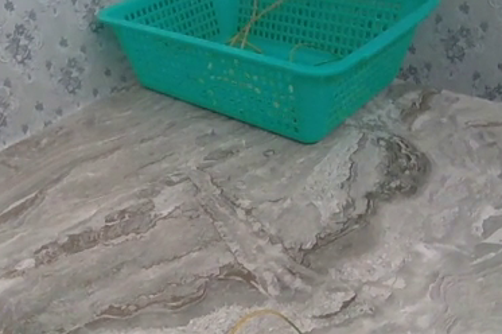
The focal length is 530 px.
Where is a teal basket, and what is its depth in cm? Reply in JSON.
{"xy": [323, 51], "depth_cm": 73.5}
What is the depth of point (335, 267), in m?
0.419
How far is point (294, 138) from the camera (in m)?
0.569
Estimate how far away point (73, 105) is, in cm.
71.1
